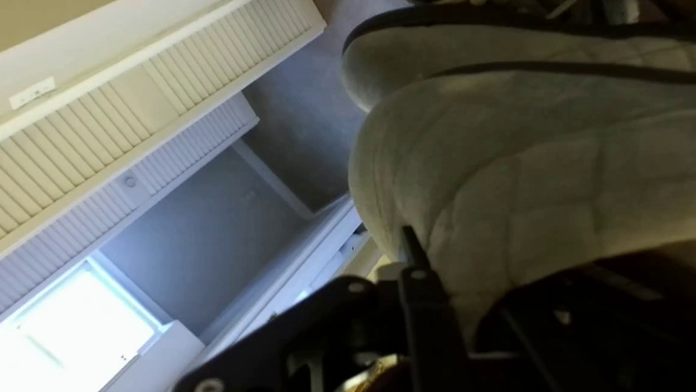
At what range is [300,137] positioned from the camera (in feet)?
8.813

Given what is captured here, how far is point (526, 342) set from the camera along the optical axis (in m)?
0.090

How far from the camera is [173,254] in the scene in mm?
2625

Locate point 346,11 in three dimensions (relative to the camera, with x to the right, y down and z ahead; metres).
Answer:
(-0.008, -0.770, 1.863)

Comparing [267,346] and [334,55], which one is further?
[334,55]

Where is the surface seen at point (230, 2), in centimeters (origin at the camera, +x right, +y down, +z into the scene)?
(-40.6, -66.6, 153.6)

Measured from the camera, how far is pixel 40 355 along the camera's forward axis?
2.265m

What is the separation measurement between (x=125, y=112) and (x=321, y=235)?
4.011 feet

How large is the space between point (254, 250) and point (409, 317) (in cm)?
294.1

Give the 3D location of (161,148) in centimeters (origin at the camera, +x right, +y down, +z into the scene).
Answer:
(-101.2, -25.8, 241.1)

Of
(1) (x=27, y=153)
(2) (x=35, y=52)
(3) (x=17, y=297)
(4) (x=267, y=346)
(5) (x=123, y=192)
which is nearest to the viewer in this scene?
(4) (x=267, y=346)

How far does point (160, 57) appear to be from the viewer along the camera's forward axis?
144.0 cm

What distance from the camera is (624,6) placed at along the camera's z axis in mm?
195

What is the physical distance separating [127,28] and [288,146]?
1667 millimetres

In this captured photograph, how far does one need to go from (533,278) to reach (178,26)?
1521mm

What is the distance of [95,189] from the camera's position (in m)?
1.331

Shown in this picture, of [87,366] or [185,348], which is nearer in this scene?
[185,348]

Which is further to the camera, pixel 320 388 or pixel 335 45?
pixel 335 45

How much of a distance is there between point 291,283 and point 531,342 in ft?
6.944

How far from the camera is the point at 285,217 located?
124.09 inches

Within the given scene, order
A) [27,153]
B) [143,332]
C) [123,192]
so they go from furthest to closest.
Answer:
[143,332] → [123,192] → [27,153]

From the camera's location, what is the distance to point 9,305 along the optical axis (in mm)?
1892

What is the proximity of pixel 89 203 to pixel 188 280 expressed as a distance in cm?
75.8
